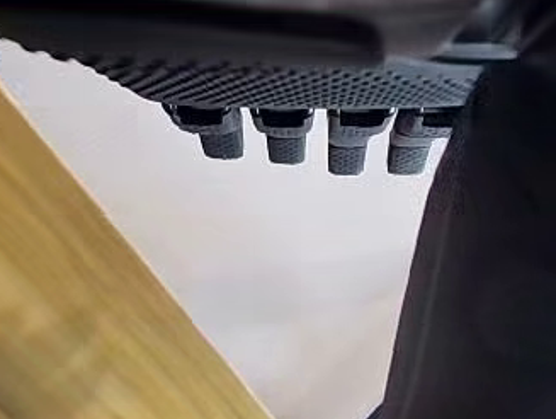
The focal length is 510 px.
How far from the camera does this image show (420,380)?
6.7 cm

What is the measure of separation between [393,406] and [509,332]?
0.085 ft

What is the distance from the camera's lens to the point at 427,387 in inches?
2.58

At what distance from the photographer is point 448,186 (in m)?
0.062

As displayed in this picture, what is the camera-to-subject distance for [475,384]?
5.9 centimetres

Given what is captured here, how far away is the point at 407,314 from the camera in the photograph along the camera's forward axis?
0.070m

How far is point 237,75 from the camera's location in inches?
2.84

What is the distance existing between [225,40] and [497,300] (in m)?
0.043

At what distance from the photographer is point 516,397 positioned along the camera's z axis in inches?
2.19

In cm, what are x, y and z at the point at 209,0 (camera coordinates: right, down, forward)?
(-0.7, -2.1, 5.3)

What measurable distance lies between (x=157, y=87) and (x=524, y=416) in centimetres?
6.7

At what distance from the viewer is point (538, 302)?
54mm

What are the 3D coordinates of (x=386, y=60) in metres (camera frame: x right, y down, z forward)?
(0.013, -0.018, 0.059)

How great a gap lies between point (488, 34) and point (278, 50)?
23 mm

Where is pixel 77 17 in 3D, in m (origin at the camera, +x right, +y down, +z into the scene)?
(-0.022, -0.021, 0.058)

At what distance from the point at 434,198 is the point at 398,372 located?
26 mm

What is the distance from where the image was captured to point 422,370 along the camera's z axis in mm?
66
